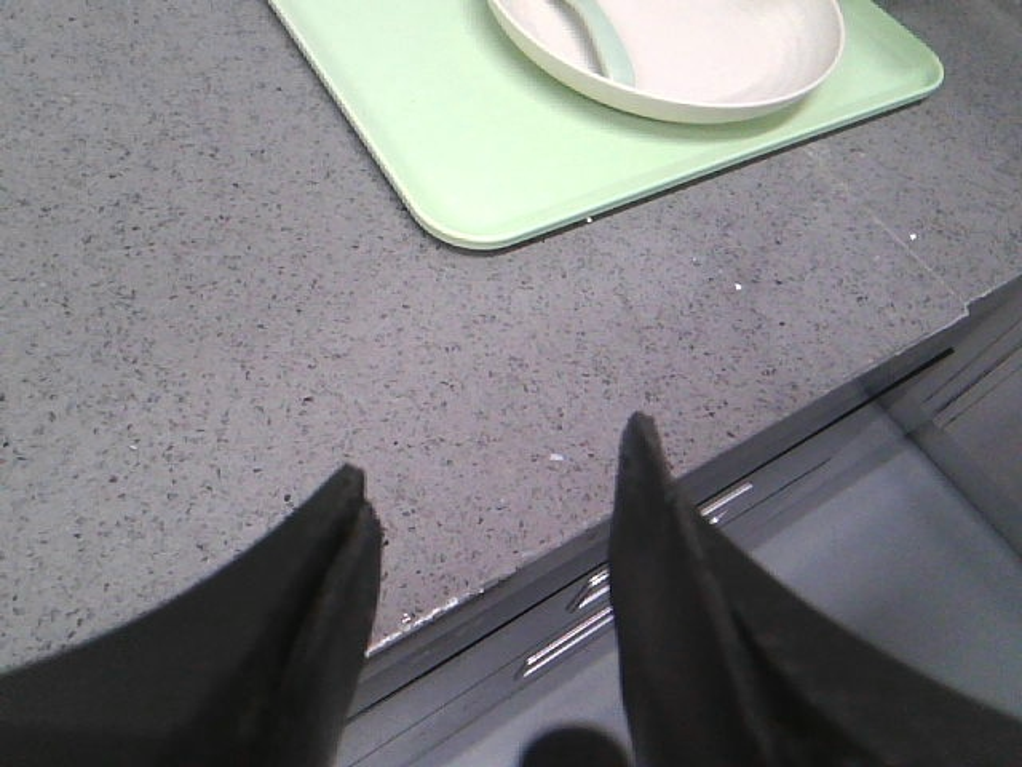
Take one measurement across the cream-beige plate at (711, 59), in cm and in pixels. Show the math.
Physical size ≈ 17.5 cm
Edge pixels: (534, 61), (837, 61)
Size in the image = 837 - 534 = 303 px
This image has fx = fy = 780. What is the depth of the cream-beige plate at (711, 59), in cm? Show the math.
Depth = focal length × physical size / size in the image = 780 × 17.5 / 303 = 45.0 cm
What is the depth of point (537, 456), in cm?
31.3
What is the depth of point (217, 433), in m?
0.296
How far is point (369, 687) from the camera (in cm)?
30.8
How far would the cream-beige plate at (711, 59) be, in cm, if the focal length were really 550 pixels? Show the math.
Depth = focal length × physical size / size in the image = 550 × 17.5 / 303 = 31.8 cm
